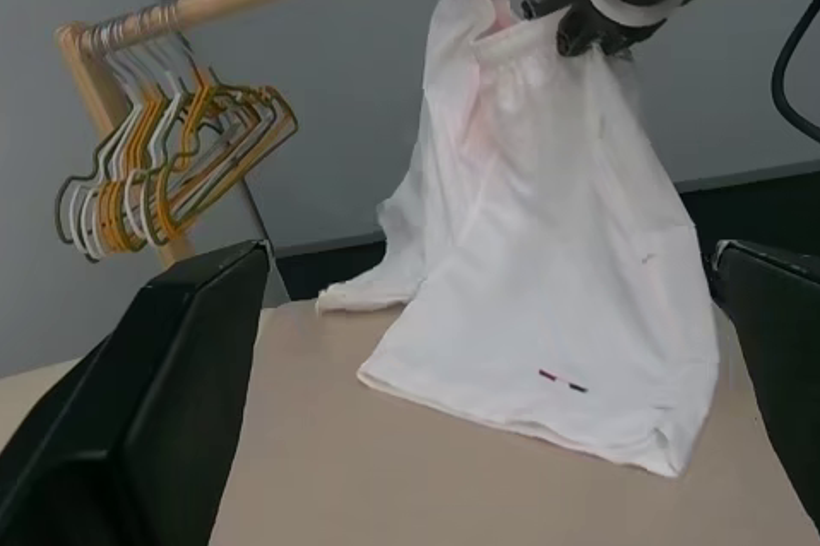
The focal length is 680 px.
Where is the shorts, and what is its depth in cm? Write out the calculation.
Pixel: (541, 261)
Endpoints: (486, 423), (629, 64)
Apparent span = sqrt((629 - 486)^2 + (423 - 64)^2) = 386 px
Actual span ≈ 27.1 cm
Depth = focal length * actual span / apparent span = 680 * 27.1 / 386 = 47.7 cm
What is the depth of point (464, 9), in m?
0.55
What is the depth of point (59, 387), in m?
0.07
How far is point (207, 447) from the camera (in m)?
0.07
